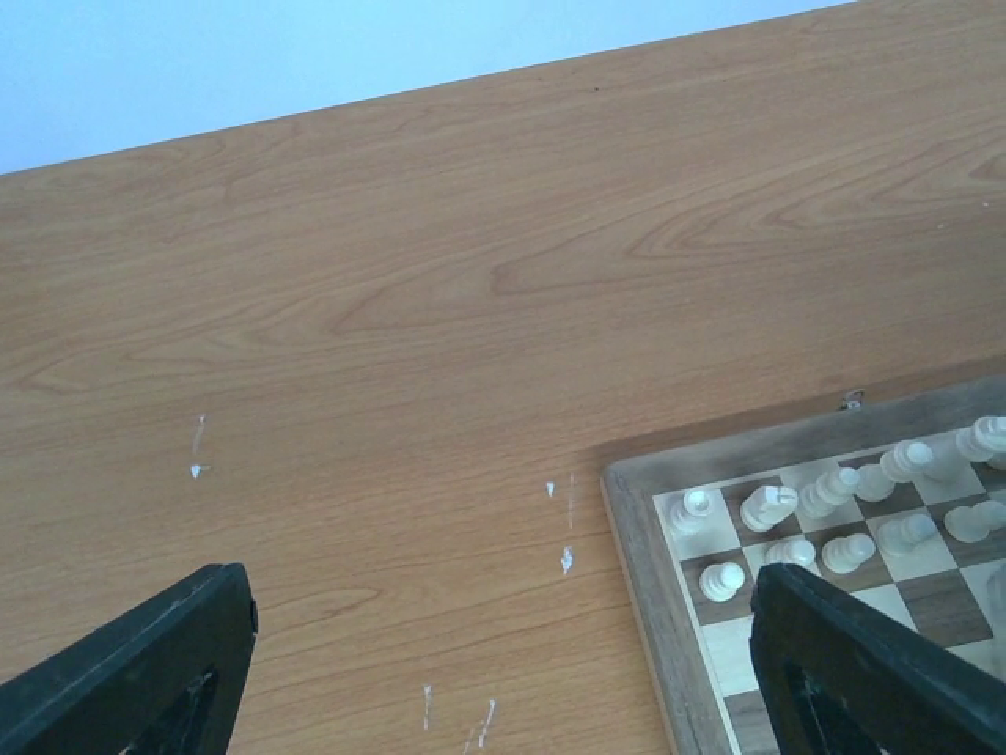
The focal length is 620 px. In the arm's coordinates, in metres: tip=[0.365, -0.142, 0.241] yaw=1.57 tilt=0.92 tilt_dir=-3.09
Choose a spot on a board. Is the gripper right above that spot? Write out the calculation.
Board: pixel (931, 589)
Going straight down, the gripper lands at: (529, 669)
Offset right in the image ≈ 0.183 m
Offset up in the image ≈ 0.031 m
Image right, in the arm's axes = (cos(yaw), sin(yaw)) = (cos(1.57), sin(1.57)) = (0.001, 1.000)
Image up, in the arm's axes = (-sin(yaw), cos(yaw)) = (-1.000, 0.001)
Move = offset right × image right + offset up × image up = 0.183 × (0.001, 1.000) + 0.031 × (-1.000, 0.001) = (-0.031, 0.183) m
Goal = tip + move = (0.365, -0.142) + (-0.031, 0.183) = (0.334, 0.041) m
Distance to move = √((-0.031)² + 0.183²) = 0.186 m
Lined up (within 0.02 m)? 0.186 ≥ 0.02, so no
